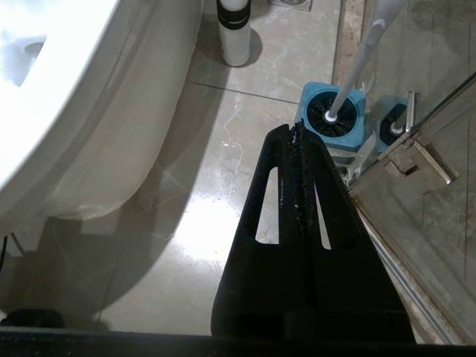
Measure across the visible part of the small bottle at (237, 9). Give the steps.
True span ≈ 5.2 cm
Endpoints: (217, 9), (250, 9)
Apparent span = 250 − 217 = 33 px
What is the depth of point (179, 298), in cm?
60.6
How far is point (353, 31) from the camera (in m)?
0.719
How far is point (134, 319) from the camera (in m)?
0.593
